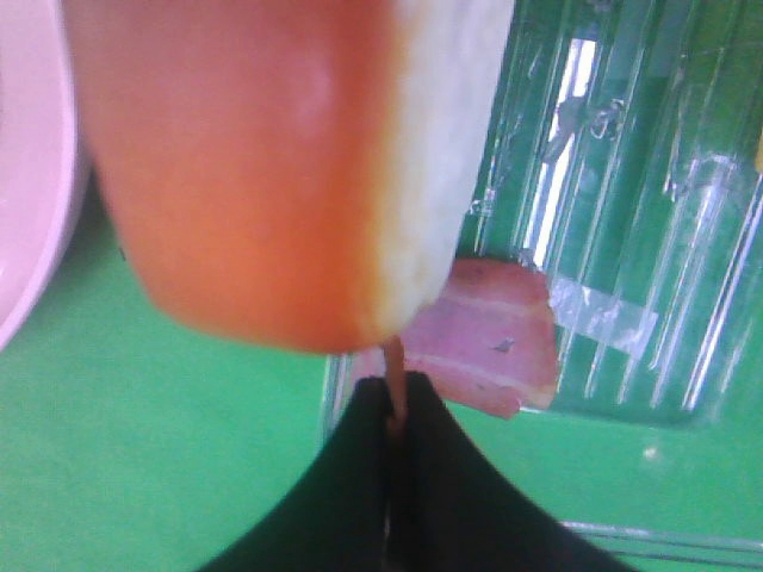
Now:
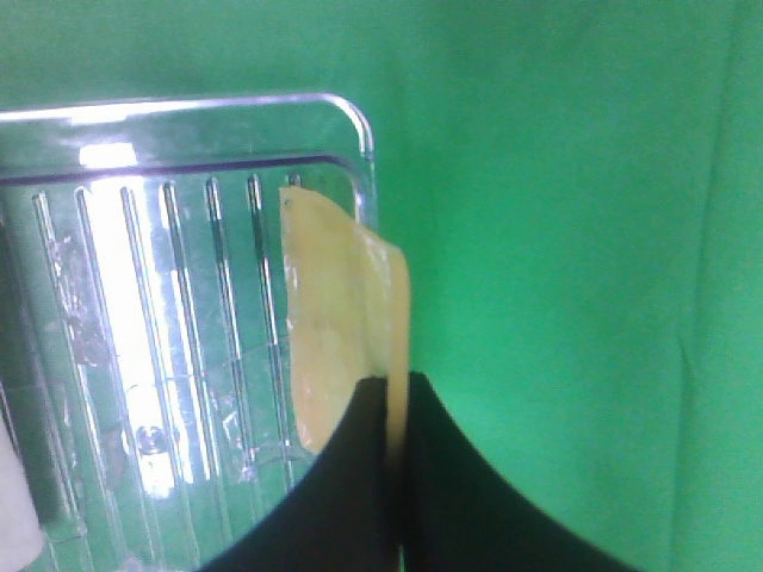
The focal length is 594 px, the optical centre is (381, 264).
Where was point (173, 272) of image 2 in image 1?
out of view
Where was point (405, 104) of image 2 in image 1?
out of view
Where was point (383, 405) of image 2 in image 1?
on the gripper
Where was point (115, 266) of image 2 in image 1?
out of view
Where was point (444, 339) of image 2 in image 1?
out of view
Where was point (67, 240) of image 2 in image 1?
out of view
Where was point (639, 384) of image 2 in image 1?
out of view
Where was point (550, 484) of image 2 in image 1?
out of view
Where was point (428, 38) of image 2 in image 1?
out of view
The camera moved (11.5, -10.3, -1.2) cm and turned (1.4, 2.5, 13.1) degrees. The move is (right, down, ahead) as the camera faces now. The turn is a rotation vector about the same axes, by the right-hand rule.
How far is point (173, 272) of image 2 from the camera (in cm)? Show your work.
In image 1: out of view, so can't triangulate
Estimated depth ≈ 17.1 cm
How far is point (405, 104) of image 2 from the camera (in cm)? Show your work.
In image 1: out of view, so can't triangulate
Estimated depth ≈ 16.7 cm
